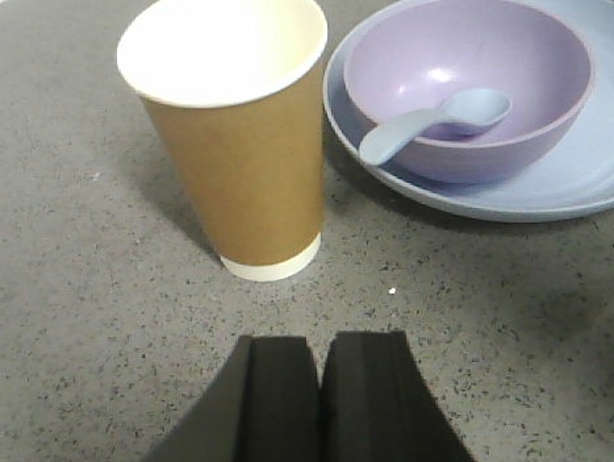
Depth of the spot at pixel (x=151, y=34) from the viewer? approx. 30.5 centimetres
Guess how far the spot at pixel (x=308, y=325) is from the lens. approx. 34.0 centimetres
What's the depth of the spot at pixel (x=205, y=435) in this frame? approx. 8.4 centimetres
Find the depth of the spot at pixel (x=604, y=423). approx. 29.0 centimetres
dist the spot at pixel (x=151, y=34) to the spot at pixel (x=308, y=325)? approx. 16.3 centimetres
What is the depth value of the spot at pixel (x=30, y=15)? approx. 58.5 centimetres
